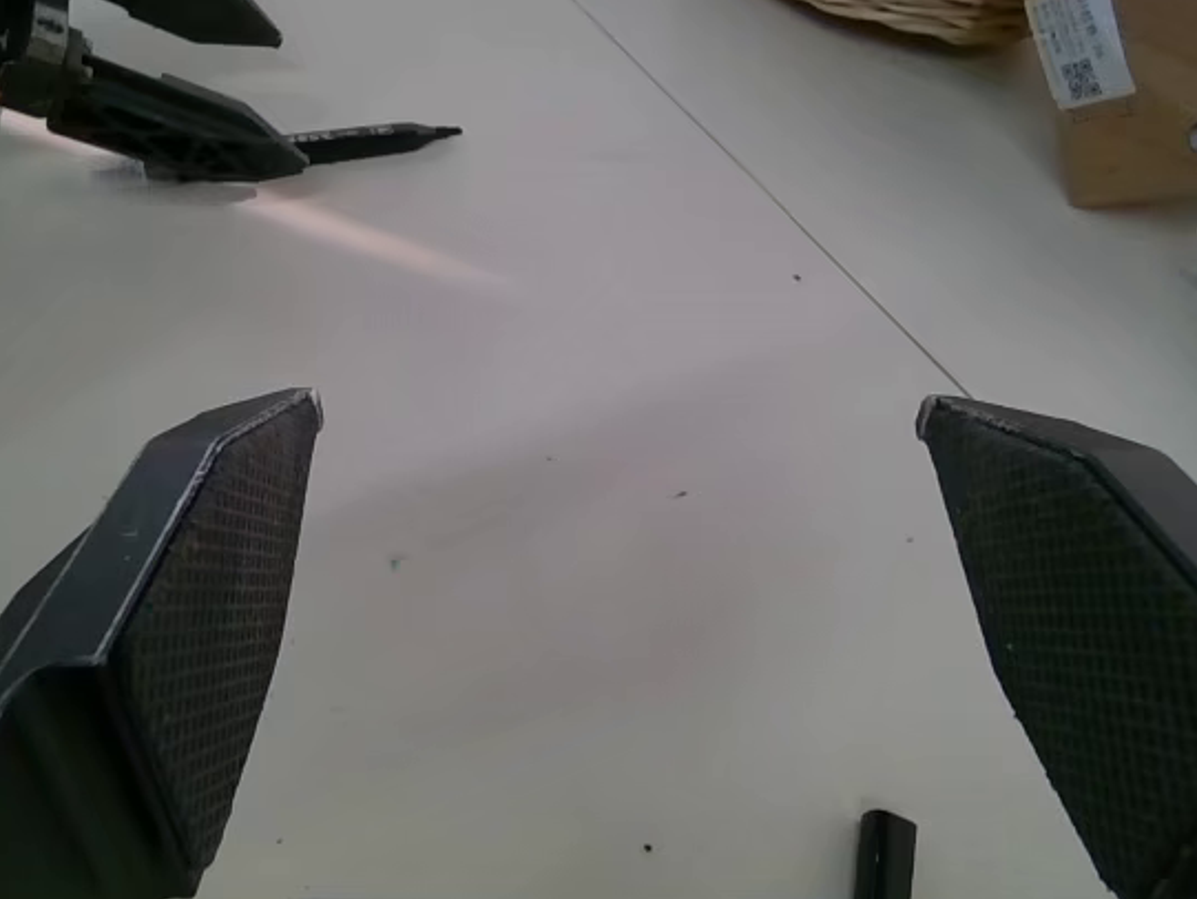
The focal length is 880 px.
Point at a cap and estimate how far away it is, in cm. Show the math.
Position in the image: (881, 860)
Edge pixels: (854, 861), (911, 865)
Span in the image = √((911 − 854)² + (865 − 861)²) = 57 px
Actual span ≈ 1.2 cm
Distance = focal length × actual span / span in the image = 880 × 1.2 / 57 = 18.5 cm
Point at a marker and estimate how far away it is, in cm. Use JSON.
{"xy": [379, 138], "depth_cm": 32.8}
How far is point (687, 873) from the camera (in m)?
0.19
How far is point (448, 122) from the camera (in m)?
0.35
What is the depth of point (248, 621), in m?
0.08
